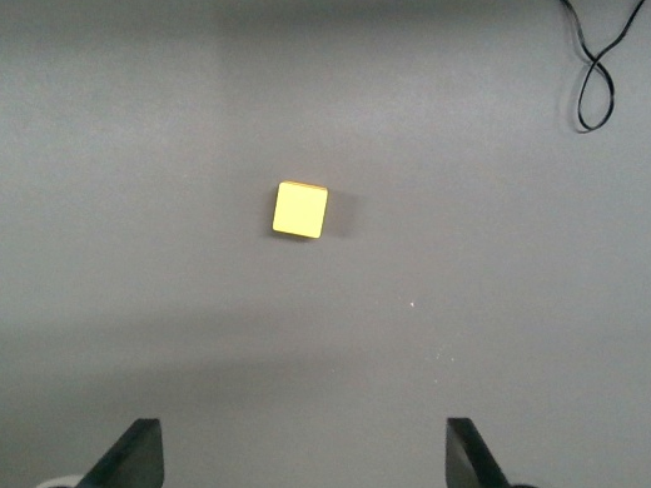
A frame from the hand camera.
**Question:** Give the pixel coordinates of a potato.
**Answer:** I don't see the potato anywhere in the frame.

